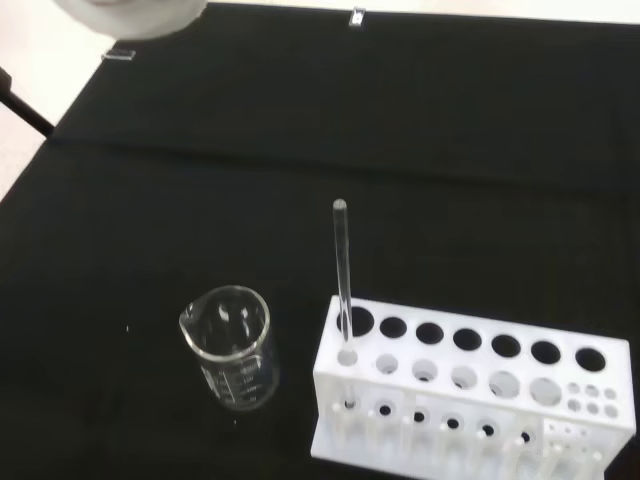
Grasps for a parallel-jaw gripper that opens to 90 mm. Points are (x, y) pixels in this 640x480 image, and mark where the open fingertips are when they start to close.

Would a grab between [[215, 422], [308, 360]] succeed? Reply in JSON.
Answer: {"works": false, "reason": "misses"}

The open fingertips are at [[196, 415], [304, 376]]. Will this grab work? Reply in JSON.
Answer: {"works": false, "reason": "misses"}

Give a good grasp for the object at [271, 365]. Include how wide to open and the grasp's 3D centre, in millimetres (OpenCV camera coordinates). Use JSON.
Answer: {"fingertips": [[178, 360], [283, 321]], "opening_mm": 90, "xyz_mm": [-74, 83, 504]}

